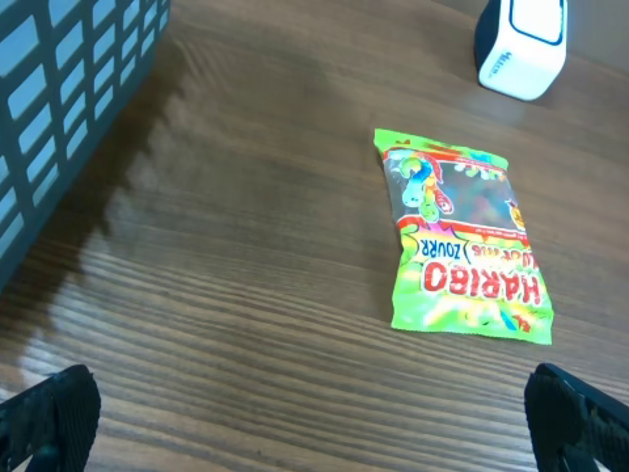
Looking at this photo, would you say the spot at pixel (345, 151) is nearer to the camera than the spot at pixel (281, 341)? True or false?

false

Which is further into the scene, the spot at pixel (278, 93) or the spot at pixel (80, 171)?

the spot at pixel (278, 93)

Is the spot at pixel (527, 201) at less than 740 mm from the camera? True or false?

true

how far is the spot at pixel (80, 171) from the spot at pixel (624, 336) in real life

462 mm

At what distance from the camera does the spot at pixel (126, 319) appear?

262 mm

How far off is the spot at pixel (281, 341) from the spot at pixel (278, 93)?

243 mm

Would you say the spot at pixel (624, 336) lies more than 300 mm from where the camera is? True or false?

true

